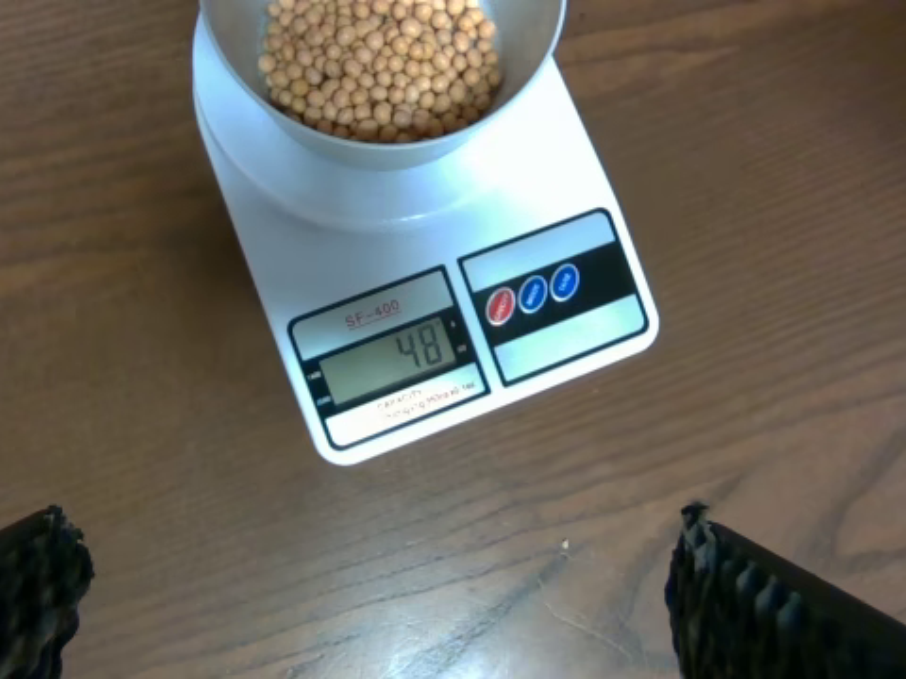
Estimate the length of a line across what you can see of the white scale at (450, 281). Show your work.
Real size ≈ 15.1 cm
Edges: (246, 254), (583, 132)
Size in the image = √((583 - 246)² + (254 - 132)²) = 358 px
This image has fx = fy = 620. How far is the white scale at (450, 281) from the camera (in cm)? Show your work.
Distance = focal length × real size / size in the image = 620 × 15.1 / 358 = 26.2 cm
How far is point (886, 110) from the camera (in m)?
0.301
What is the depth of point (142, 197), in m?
0.266
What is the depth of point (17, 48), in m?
0.273
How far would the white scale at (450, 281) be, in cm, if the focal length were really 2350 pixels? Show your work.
Distance = focal length × real size / size in the image = 2350 × 15.1 / 358 = 99.1 cm
